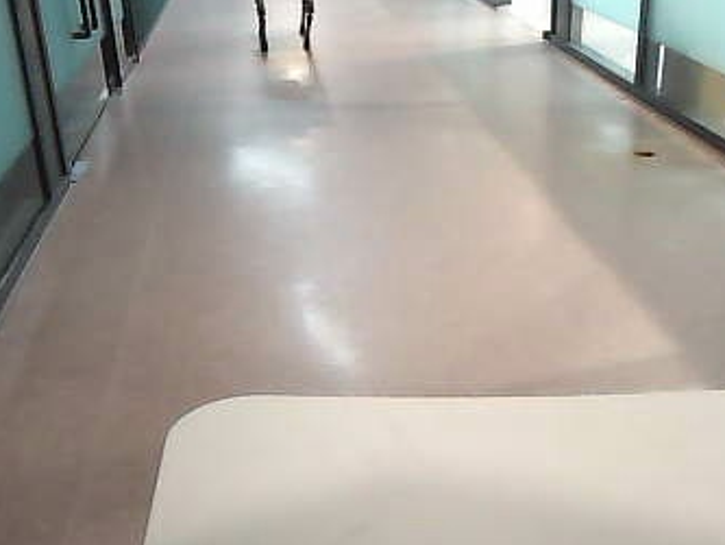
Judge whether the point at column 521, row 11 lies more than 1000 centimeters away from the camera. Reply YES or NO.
NO
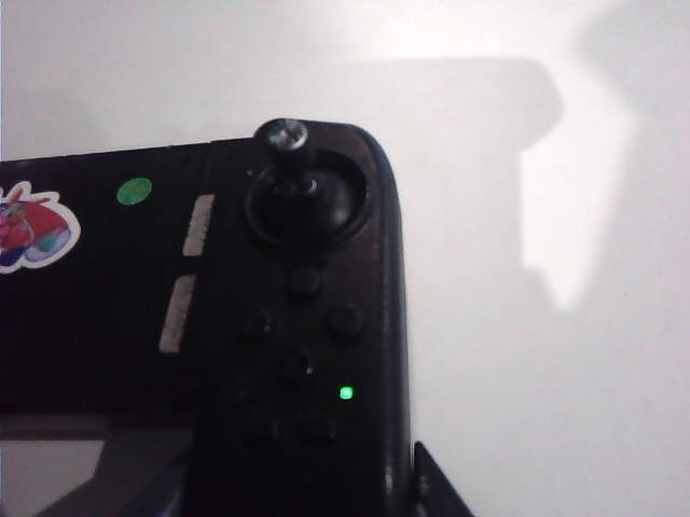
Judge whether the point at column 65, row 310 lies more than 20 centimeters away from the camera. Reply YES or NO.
NO
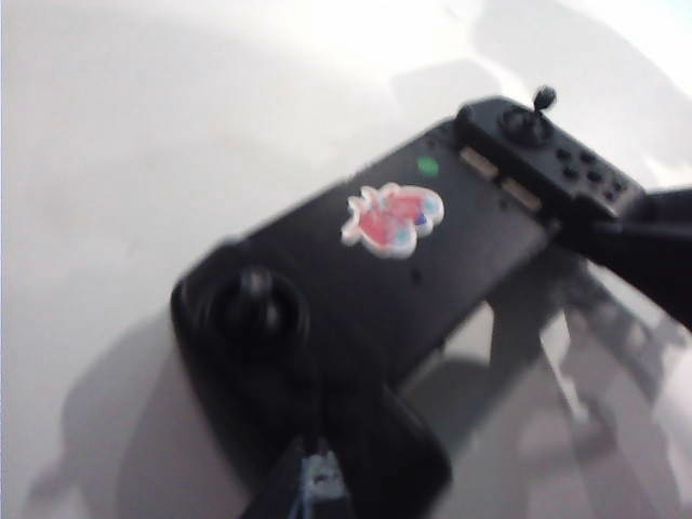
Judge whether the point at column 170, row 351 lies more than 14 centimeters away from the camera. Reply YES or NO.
YES
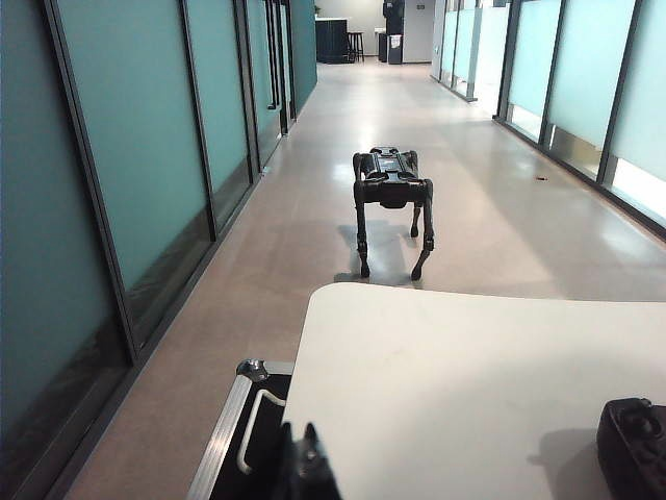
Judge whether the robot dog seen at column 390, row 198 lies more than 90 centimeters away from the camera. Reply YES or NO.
YES
